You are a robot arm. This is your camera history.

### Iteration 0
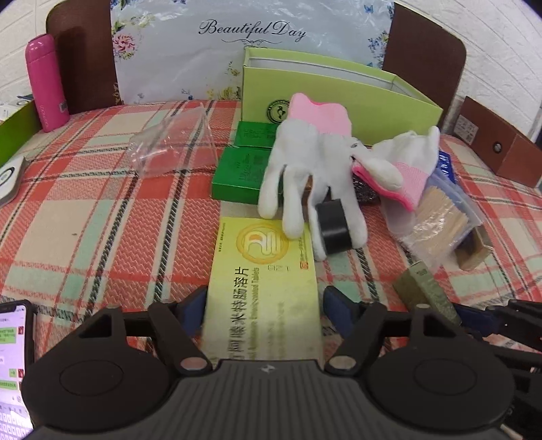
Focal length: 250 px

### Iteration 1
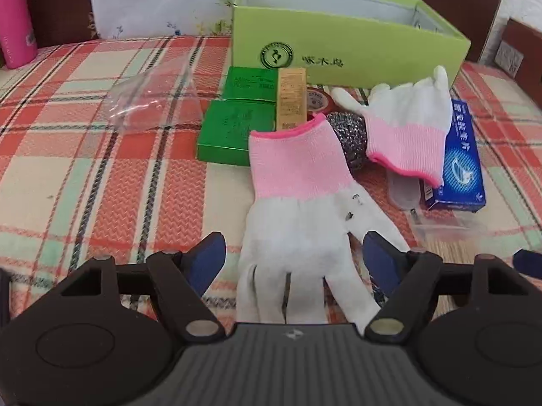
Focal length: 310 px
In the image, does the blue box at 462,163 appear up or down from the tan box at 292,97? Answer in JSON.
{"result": "down"}
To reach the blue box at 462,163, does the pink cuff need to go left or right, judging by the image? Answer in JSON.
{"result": "right"}
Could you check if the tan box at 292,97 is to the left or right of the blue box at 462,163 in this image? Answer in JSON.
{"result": "left"}
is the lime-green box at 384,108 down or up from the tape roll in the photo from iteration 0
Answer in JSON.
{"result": "up"}
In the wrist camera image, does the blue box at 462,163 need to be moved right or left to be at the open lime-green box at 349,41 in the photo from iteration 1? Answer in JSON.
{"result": "left"}
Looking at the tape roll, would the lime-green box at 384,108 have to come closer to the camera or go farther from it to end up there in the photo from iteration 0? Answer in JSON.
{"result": "closer"}
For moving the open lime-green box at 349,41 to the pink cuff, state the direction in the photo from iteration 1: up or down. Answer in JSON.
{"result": "down"}
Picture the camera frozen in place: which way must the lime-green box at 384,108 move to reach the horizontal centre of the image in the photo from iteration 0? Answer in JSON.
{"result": "left"}
